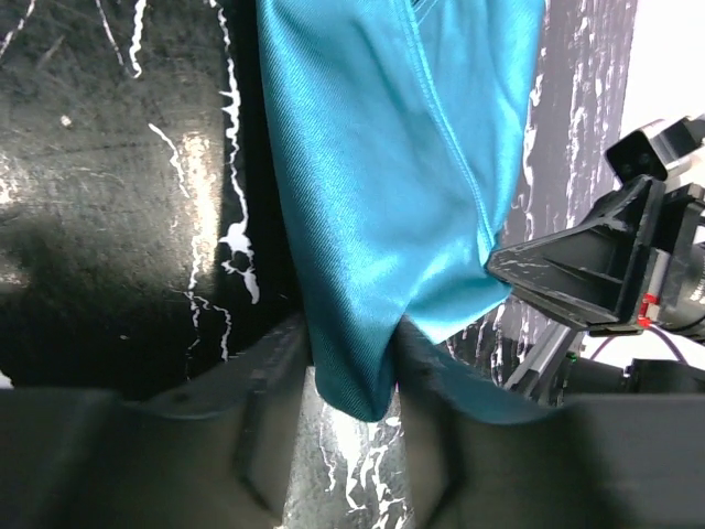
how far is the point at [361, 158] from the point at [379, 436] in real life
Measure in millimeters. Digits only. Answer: 137
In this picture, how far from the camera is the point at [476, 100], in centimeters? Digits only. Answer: 22.2
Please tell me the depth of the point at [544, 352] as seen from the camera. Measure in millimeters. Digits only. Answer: 456
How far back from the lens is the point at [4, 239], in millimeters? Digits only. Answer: 83
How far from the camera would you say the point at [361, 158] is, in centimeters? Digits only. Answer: 14.8
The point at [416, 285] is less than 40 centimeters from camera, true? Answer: Yes
